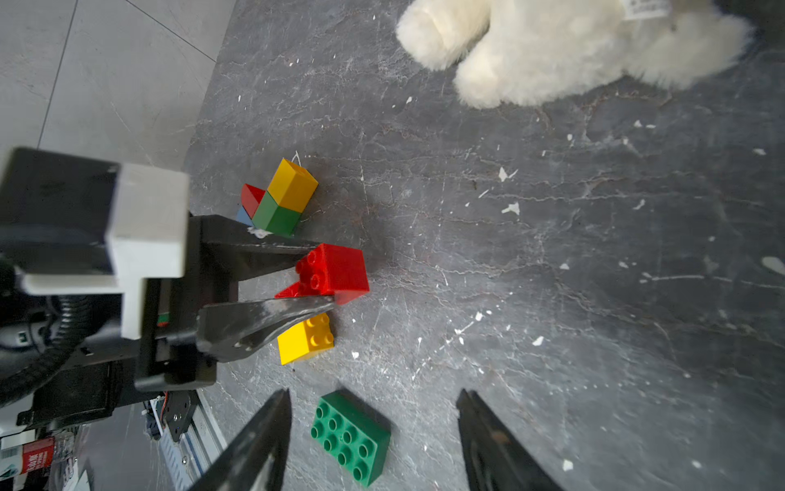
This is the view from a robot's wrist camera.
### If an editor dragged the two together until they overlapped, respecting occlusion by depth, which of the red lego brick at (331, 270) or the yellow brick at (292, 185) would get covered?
the yellow brick

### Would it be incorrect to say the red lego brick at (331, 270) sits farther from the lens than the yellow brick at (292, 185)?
yes

